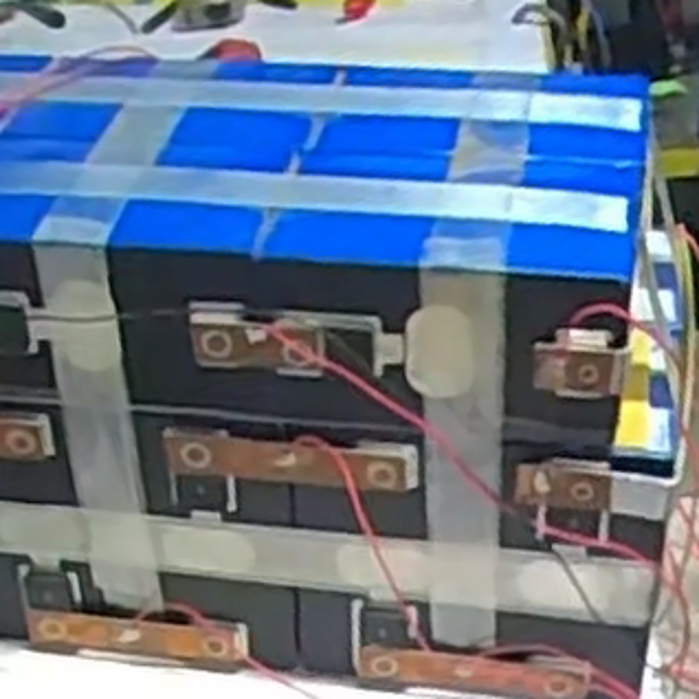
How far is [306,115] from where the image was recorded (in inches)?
27.77

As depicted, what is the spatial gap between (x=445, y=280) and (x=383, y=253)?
2.8 cm

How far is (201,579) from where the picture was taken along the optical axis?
0.693 metres

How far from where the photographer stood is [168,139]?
680 millimetres

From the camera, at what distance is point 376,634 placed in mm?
681

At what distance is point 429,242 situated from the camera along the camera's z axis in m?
0.591

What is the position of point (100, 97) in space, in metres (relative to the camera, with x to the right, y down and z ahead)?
(-0.121, -0.121, 0.726)

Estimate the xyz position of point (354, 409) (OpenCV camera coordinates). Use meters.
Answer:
(0.002, 0.026, 0.623)

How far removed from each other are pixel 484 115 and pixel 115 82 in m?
0.187

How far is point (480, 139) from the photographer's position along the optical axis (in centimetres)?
67.0

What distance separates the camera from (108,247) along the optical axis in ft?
1.987

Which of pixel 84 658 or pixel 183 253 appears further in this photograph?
pixel 84 658

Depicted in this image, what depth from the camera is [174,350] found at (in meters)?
0.623

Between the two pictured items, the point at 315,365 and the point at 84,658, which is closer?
the point at 315,365

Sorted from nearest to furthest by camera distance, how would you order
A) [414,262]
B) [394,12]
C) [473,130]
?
[414,262] < [473,130] < [394,12]

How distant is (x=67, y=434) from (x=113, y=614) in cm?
10.8

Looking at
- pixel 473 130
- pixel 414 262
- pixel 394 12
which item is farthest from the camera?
pixel 394 12

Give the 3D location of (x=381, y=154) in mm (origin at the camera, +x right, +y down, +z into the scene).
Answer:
(14, -86, 671)

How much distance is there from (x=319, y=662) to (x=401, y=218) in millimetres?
228

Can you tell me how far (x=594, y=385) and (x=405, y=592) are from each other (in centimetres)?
14.5

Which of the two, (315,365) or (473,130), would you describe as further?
(473,130)

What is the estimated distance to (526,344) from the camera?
0.592 metres

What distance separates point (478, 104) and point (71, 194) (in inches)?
7.59
